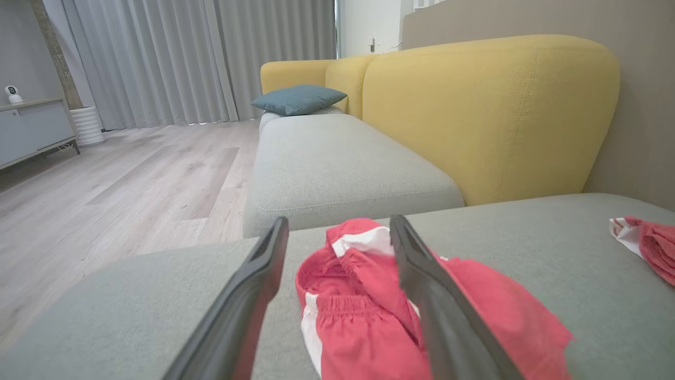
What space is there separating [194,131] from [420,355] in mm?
3342

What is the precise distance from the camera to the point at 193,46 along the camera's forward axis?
2.986 metres

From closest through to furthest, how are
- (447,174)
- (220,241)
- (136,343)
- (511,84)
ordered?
(136,343)
(511,84)
(447,174)
(220,241)

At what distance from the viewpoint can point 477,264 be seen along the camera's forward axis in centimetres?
23.9

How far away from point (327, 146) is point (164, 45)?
3.321 meters

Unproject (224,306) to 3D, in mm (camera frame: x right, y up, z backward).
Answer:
(-28, -27, -64)

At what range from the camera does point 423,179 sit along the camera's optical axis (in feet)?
2.200

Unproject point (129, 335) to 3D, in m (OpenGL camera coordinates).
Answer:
(-0.218, -0.141, -0.260)

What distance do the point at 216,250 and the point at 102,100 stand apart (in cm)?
397.9

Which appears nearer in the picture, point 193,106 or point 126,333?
point 126,333

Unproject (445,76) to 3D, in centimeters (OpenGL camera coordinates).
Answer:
(32.0, 37.0, -75.4)

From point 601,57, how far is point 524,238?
0.491 meters

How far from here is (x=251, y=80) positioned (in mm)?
3306

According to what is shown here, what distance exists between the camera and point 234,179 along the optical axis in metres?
1.593

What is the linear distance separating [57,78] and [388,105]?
3187 mm

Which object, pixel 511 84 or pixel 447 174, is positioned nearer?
pixel 511 84

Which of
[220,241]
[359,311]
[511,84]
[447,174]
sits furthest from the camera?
[220,241]

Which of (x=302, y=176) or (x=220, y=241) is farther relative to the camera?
(x=220, y=241)

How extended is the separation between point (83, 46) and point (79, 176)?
2171 millimetres

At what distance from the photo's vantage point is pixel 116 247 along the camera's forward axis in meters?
0.999

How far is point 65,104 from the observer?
83.27 inches

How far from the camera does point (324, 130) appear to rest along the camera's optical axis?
3.636ft

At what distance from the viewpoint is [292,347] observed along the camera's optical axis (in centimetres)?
23.9
